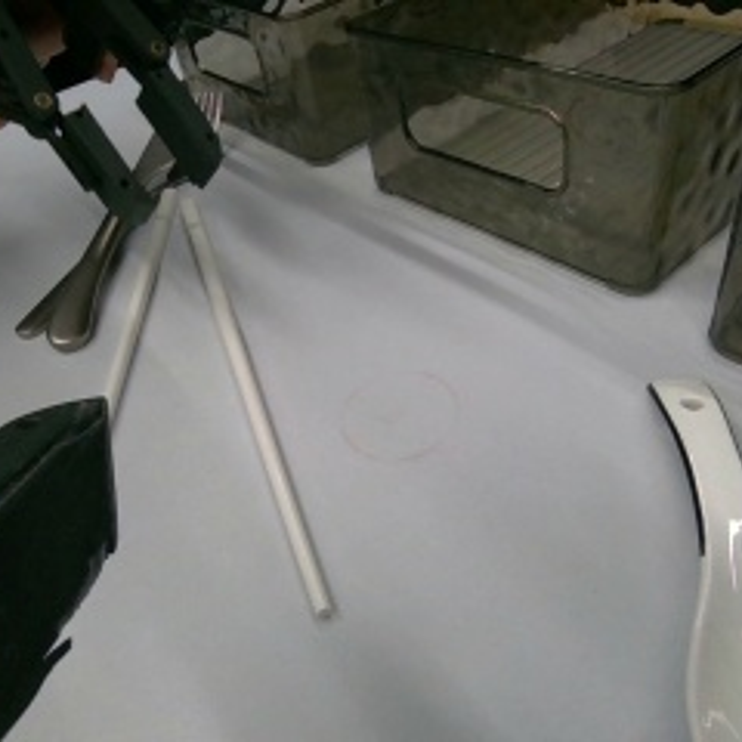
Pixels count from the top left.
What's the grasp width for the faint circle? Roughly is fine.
4 centimeters
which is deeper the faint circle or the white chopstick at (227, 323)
The white chopstick
